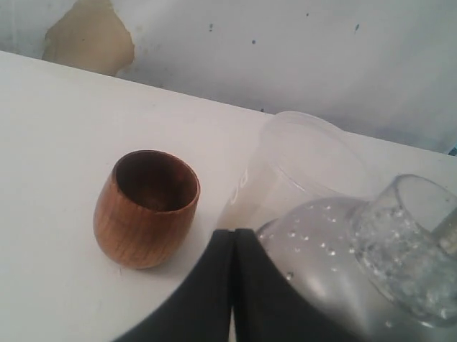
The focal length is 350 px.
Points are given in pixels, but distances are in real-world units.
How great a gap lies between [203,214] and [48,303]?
0.16 m

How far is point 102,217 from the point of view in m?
0.26

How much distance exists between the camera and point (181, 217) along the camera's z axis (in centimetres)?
25.7

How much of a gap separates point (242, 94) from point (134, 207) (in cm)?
40.1

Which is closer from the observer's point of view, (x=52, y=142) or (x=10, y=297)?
(x=10, y=297)

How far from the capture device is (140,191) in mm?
298

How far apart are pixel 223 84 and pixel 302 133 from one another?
1.027 ft

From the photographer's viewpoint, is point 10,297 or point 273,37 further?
point 273,37

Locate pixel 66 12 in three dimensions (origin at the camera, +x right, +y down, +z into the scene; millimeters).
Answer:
(-201, -197, 434)

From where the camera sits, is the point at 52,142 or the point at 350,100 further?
the point at 350,100

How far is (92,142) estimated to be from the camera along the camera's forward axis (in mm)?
377

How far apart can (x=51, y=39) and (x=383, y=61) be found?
524 mm

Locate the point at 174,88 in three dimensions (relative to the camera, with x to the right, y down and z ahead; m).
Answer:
(-0.086, -0.133, 0.561)

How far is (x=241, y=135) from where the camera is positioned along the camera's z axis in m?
0.51

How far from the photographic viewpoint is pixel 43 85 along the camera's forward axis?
413 mm

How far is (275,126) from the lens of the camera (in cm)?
28.3

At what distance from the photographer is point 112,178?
25.2 cm

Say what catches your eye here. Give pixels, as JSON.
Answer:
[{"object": "small rounded brown wood-grain cup", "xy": [146, 207]}]
